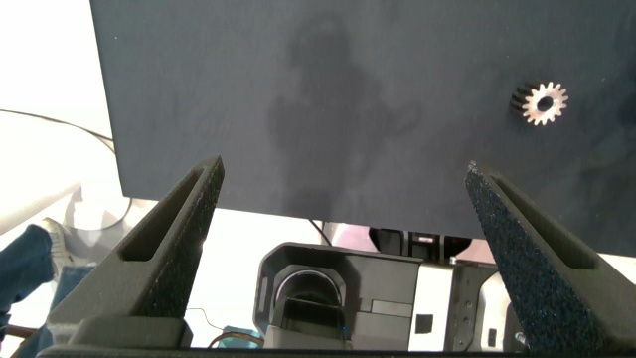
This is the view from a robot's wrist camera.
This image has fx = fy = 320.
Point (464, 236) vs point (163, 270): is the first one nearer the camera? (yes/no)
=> No
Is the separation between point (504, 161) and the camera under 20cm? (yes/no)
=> No
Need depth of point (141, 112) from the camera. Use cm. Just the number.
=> 35.2
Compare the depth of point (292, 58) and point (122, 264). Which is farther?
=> point (292, 58)
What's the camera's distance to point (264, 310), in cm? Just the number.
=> 45.8
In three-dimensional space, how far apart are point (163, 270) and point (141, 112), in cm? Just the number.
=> 33.1
